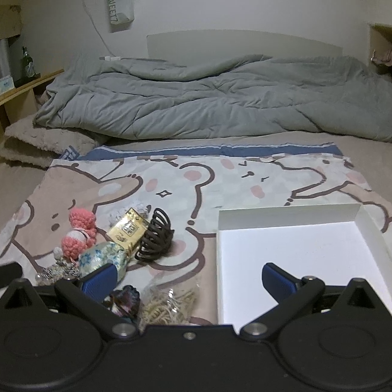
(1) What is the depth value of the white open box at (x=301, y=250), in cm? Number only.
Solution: 36.9
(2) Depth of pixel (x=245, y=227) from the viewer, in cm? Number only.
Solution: 41.9
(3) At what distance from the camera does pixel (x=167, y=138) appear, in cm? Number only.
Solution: 80.3
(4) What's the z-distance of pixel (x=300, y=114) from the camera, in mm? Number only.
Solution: 757
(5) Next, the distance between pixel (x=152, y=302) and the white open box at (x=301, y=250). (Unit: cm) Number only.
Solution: 27.1
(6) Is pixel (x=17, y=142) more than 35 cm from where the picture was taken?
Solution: Yes.
